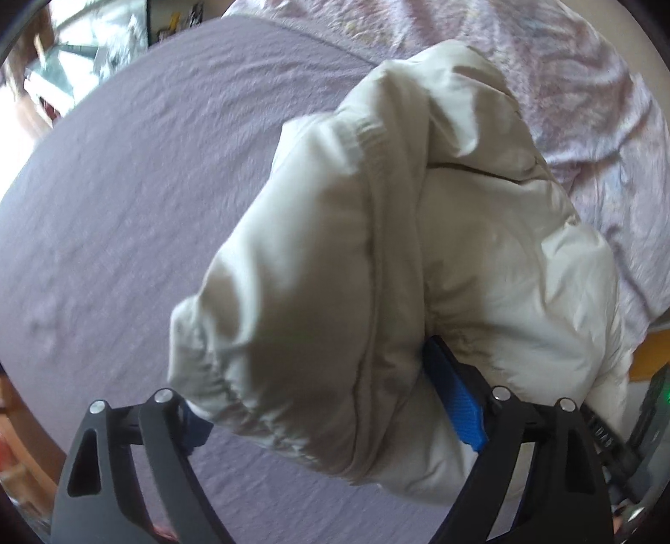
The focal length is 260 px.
(1) Estimate the camera's range to the point at column 179, row 279.
Solution: ~12.1 cm
(2) Give the pixel coordinates of a lilac bedsheet.
Solution: column 121, row 187
(3) Which is farther away in this picture, the point at column 217, row 238 or the point at column 336, row 71?
Solution: the point at column 336, row 71
